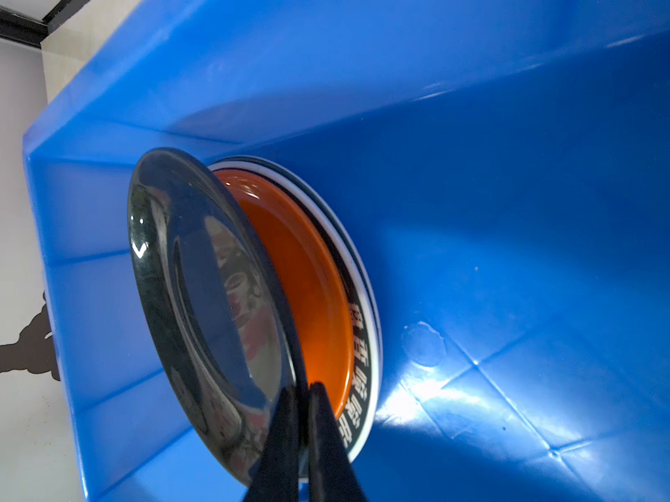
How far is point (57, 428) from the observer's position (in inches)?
21.14

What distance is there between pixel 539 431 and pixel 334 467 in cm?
10.2

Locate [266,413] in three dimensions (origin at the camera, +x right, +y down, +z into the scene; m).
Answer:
(-0.031, 0.066, 0.123)

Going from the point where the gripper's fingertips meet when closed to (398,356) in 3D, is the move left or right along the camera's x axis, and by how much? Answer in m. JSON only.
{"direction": "right", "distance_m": 0.043}

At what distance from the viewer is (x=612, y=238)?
0.102m

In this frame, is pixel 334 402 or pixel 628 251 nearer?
pixel 628 251

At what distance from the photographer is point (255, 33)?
0.228ft

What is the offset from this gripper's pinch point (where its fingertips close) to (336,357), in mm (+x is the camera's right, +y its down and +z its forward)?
(12, 0, 38)

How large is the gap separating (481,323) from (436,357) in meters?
0.026

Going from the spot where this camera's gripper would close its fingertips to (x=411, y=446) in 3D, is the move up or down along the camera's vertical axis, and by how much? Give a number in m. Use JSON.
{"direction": "down", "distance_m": 0.048}

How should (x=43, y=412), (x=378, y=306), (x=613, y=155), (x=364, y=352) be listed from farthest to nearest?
1. (x=43, y=412)
2. (x=378, y=306)
3. (x=364, y=352)
4. (x=613, y=155)

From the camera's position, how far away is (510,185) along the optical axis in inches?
4.43

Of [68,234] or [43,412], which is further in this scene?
[43,412]

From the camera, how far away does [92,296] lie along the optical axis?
179mm

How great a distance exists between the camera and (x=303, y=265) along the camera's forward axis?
5.18 inches

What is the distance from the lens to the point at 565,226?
4.23 inches

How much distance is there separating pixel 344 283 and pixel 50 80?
55.0 centimetres

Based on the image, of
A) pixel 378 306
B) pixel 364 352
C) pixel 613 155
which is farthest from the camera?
pixel 378 306

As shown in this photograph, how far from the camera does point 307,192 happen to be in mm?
130

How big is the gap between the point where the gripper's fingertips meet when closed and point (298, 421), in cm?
1.6

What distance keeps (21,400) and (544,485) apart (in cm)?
78.1

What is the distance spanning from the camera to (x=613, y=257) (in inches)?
4.06

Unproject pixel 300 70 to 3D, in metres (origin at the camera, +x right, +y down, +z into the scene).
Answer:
(-0.012, -0.056, 0.090)

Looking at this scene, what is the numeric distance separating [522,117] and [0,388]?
0.799 meters

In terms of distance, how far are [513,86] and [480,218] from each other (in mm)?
45

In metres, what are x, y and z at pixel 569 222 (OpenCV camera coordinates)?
(0.080, -0.010, 0.107)

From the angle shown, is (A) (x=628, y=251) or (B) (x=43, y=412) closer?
(A) (x=628, y=251)
